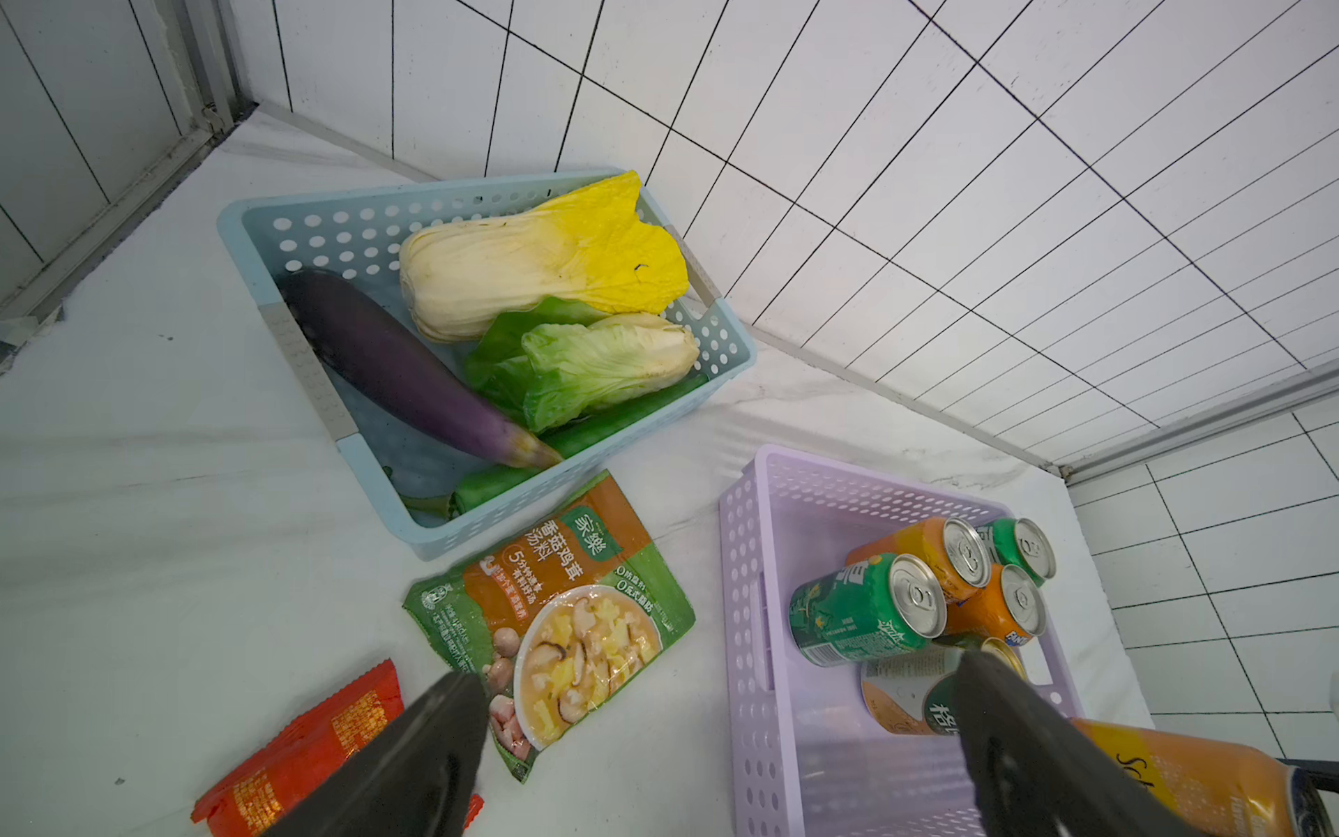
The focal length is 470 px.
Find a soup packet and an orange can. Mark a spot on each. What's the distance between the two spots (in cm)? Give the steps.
Soup packet: pixel (560, 612), depth ≈ 31.3 cm
Orange can: pixel (941, 542), depth ≈ 37.8 cm
Difference in the image plane ≈ 28.9 cm
Depth difference = 37.8 − 31.3 = 6.5 cm
Total distance = √(difference in the image plane² + depth difference²) = √(28.9² + 6.5²) = 29.6 cm
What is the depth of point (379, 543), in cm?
28.7
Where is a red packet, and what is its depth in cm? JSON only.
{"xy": [286, 771], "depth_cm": 21.3}
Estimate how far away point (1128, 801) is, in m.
0.06
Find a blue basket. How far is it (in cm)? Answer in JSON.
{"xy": [337, 231], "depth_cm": 29.5}
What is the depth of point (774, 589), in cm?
31.6
